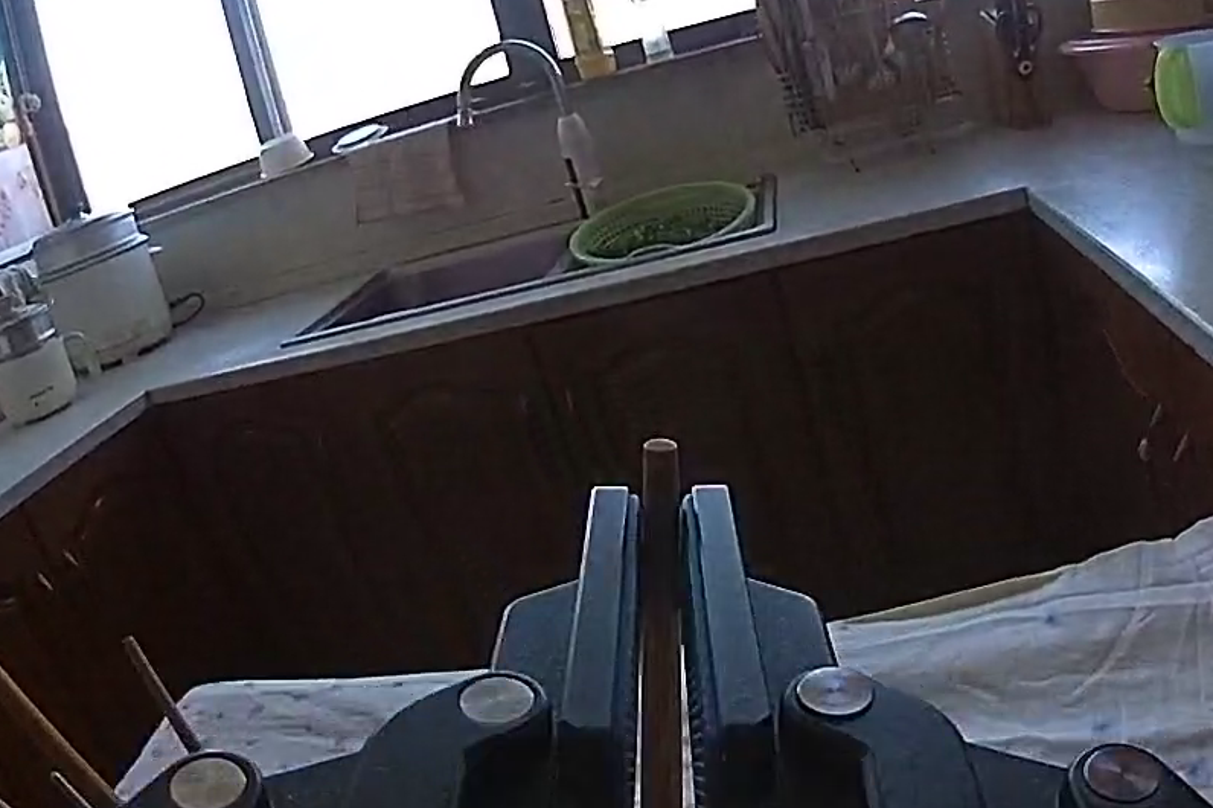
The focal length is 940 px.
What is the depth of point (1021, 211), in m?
1.169
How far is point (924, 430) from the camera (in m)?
1.267
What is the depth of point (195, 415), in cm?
142.0
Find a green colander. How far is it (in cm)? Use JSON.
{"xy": [674, 218], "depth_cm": 151.1}
